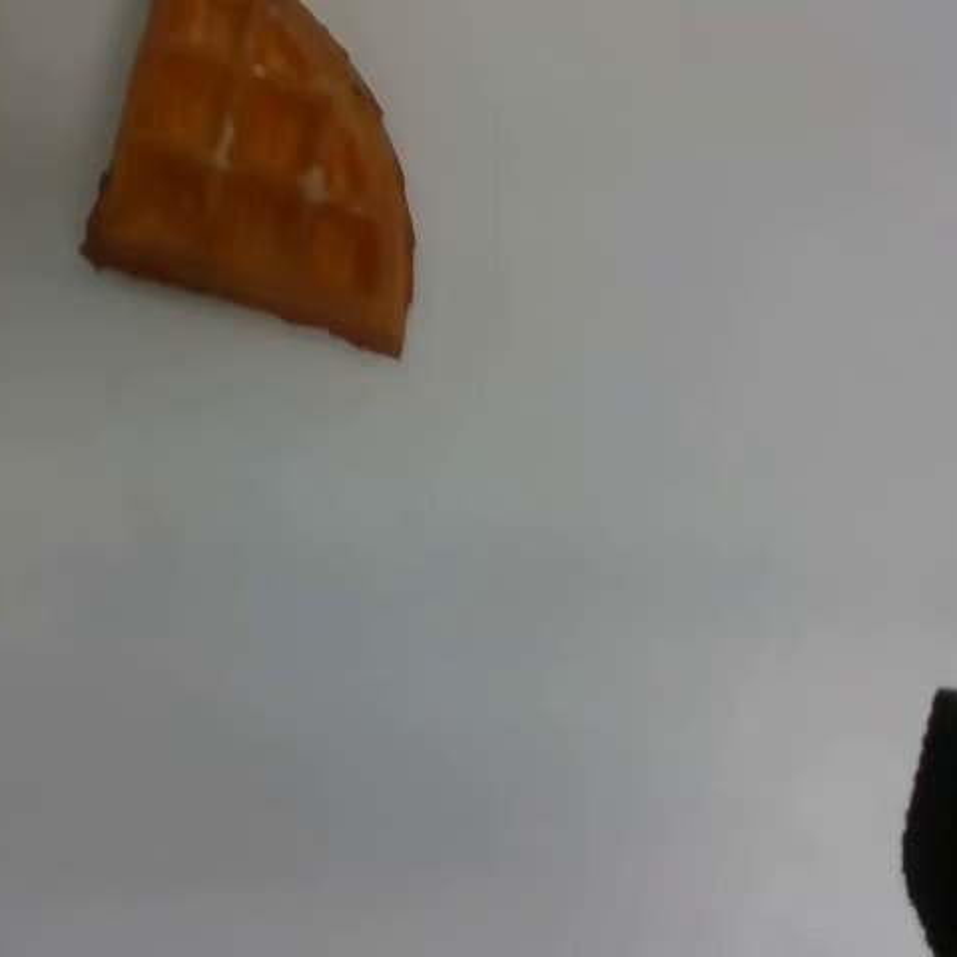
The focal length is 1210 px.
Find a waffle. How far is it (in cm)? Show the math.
Location: (254, 190)
Edge pixels: (125, 115), (403, 195)
Apparent size = sqrt((403 - 125)**2 + (195 - 115)**2) = 289 px
Physical size ~ 6.9 cm
Distance from the camera = focal length * physical size / apparent size = 1210 * 6.9 / 289 = 28.9 cm
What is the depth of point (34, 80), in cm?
32.6
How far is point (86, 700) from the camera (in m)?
0.332
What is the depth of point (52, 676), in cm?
33.1
